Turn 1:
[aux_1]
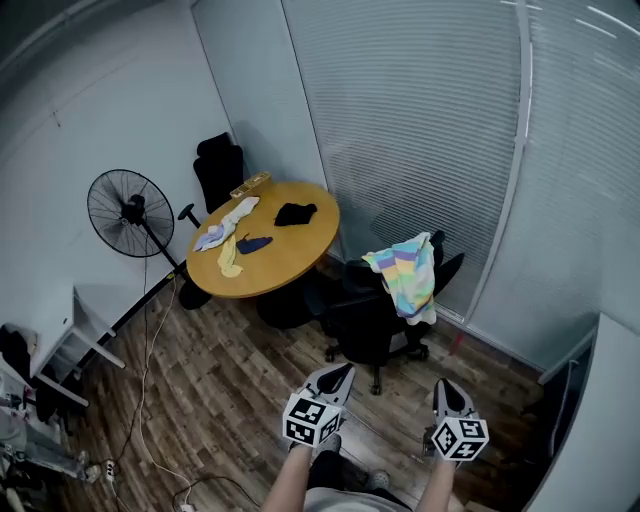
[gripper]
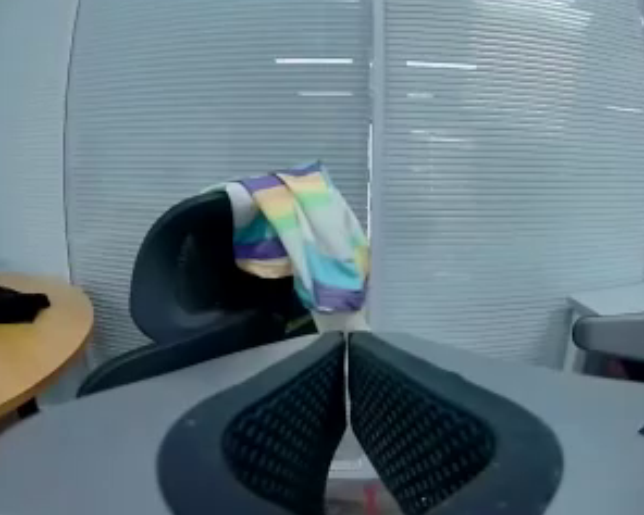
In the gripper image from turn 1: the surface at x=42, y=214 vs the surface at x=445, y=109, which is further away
surface at x=42, y=214
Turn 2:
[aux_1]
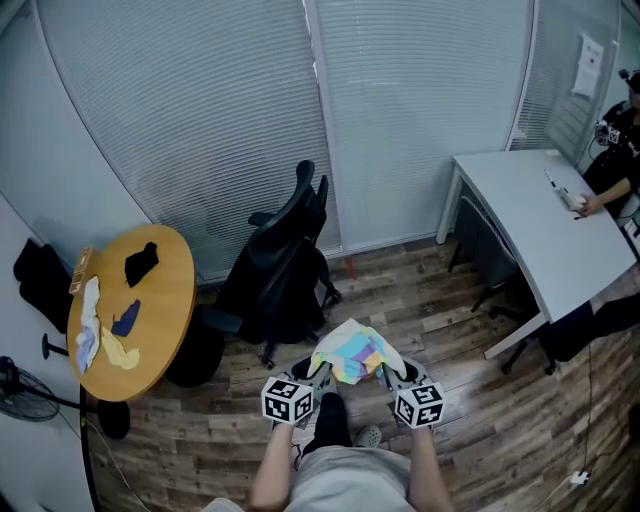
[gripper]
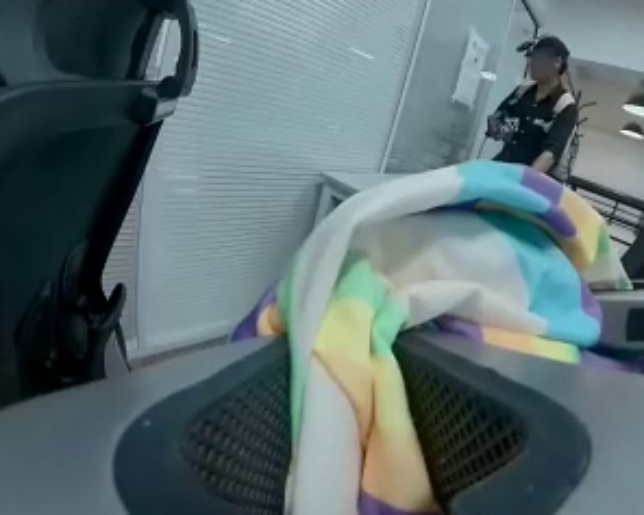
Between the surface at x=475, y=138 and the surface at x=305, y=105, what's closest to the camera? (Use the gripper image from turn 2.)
surface at x=305, y=105
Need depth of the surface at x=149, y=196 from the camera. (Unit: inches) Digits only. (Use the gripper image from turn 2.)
35.6
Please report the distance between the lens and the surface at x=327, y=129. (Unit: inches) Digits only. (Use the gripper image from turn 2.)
48.1
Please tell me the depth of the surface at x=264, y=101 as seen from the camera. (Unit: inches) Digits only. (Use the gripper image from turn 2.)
38.7
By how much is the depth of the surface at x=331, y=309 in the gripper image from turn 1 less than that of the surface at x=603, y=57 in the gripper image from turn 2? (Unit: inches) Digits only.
67.2
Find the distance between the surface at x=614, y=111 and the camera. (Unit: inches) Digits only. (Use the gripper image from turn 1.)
31.4
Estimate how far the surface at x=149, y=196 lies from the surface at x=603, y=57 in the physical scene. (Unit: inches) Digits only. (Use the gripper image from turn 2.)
145.7
